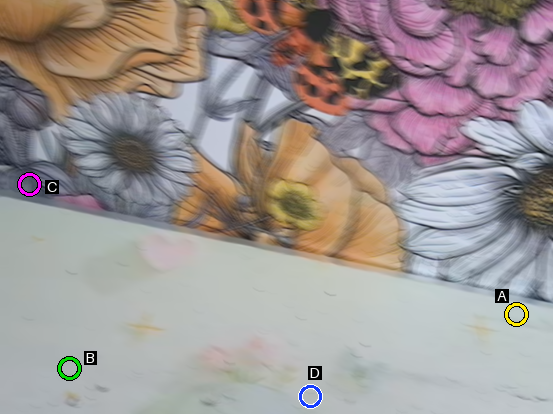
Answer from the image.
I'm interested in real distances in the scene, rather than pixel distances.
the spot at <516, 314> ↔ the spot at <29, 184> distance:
549 millimeters
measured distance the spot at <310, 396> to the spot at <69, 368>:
190 millimeters
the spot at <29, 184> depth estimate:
602 millimeters
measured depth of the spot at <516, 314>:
486 millimeters
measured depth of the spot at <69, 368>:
414 millimeters
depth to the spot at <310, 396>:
400 millimeters
